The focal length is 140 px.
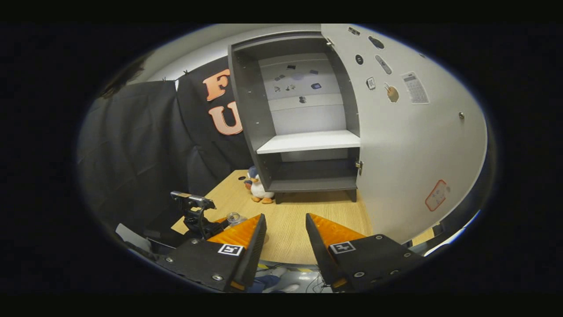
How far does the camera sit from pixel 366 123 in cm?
33.1

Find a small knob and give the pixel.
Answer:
(461,115)

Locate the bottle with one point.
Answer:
(232, 218)

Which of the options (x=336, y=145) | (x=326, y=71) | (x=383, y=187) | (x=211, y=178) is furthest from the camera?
(x=211, y=178)

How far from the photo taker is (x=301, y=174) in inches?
28.15

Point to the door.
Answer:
(409,154)

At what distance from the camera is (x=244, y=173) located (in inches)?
43.56

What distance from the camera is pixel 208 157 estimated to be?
1212mm

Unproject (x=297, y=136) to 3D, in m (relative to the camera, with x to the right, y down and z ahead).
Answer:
(0.077, -0.153, 0.713)

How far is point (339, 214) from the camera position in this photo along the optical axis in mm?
515

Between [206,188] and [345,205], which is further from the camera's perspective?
[206,188]

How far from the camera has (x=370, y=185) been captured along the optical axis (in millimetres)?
355

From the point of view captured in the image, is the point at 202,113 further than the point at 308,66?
Yes

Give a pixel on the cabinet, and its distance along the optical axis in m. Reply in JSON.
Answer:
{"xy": [308, 180], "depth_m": 0.646}

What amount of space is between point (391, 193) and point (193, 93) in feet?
4.93

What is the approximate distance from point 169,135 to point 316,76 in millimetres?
1189

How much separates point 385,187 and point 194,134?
1.41 m

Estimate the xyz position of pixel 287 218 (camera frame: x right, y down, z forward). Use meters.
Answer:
(0.022, 0.276, 0.561)

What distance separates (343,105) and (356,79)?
0.34m

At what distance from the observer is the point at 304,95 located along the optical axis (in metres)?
0.69

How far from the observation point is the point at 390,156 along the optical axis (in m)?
0.23
